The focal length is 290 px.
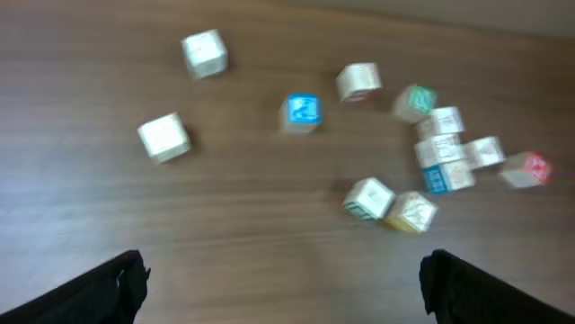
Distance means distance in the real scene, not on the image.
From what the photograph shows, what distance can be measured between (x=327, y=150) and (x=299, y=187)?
51 millimetres

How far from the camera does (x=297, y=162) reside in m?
0.303

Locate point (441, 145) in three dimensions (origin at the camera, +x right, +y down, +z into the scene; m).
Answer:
(0.164, -0.018, 0.311)

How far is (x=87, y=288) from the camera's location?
0.226ft

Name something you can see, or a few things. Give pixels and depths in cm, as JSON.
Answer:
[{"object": "blue-letter cube", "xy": [302, 110], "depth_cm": 28.5}]

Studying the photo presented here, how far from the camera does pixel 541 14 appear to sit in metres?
0.399

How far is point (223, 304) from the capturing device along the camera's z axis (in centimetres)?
25.6

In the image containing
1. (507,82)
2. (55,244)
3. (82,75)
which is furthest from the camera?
(507,82)

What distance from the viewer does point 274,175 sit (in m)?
0.294

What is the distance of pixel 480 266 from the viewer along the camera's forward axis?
0.318 metres

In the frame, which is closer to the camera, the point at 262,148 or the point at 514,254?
the point at 262,148

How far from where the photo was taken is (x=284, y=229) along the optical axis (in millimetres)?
284

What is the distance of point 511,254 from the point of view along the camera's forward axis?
33.0 centimetres

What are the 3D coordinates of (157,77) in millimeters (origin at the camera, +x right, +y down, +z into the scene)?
(-132, -85, 293)

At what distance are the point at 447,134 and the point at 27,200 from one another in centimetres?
40.5

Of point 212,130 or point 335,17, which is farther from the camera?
point 335,17

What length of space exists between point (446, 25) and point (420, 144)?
19.0 centimetres

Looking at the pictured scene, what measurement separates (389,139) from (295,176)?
12.1cm
